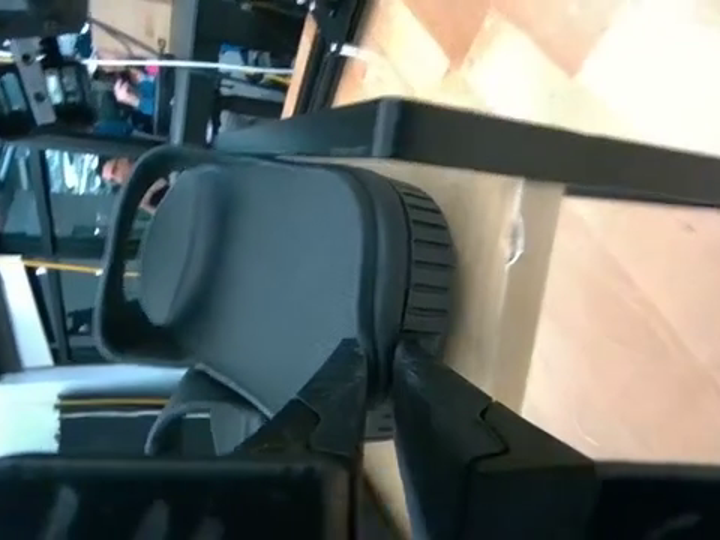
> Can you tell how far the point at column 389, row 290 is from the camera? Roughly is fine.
It's 12 centimetres away.
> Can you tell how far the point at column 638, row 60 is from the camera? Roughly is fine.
It's 24 centimetres away.
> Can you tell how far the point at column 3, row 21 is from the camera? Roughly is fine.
It's 21 centimetres away.
